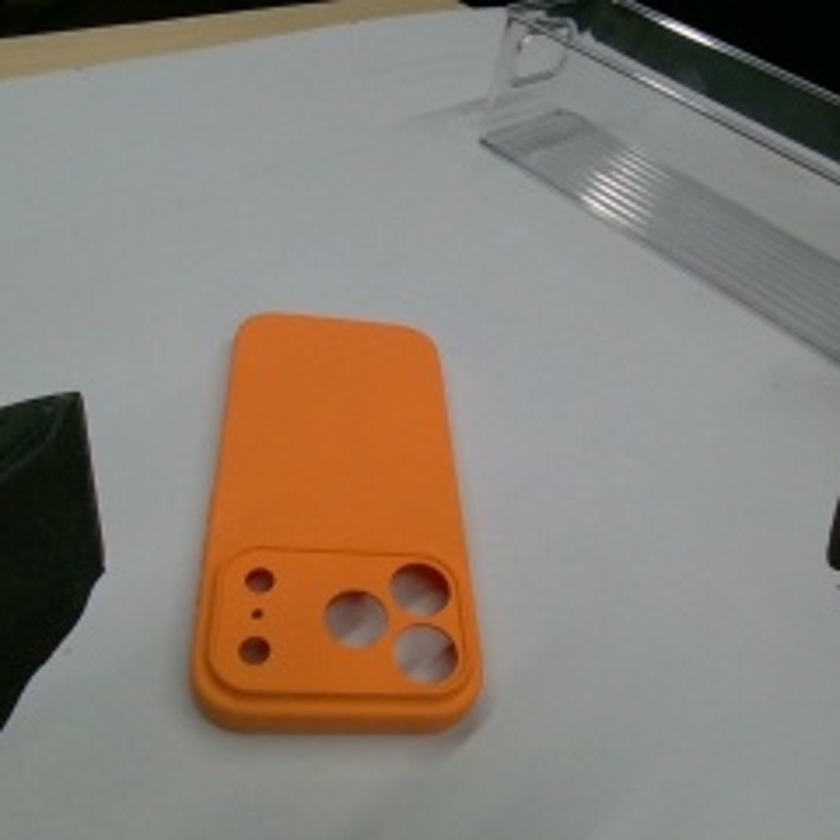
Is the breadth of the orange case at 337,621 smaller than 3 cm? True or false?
False.
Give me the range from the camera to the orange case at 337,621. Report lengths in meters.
0.204 m.
